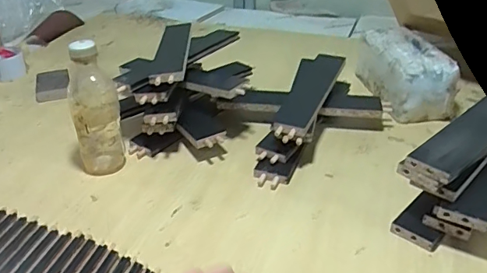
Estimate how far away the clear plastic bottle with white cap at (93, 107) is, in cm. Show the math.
Edges: (81, 40), (108, 174)
True size ≈ 21.3 cm
Size in pixels = √((108 − 81)² + (174 − 40)²) = 137 px
Focal length ≈ 460 px
Distance from the camera = focal length × true size / size in pixels = 460 × 21.3 / 137 = 71.5 cm
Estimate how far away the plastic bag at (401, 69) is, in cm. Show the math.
Edges: (355, 73), (460, 73)
True size ≈ 20.2 cm
Size in pixels = 460 − 355 = 105 px
Distance from the camera = focal length × true size / size in pixels = 460 × 20.2 / 105 = 88.5 cm
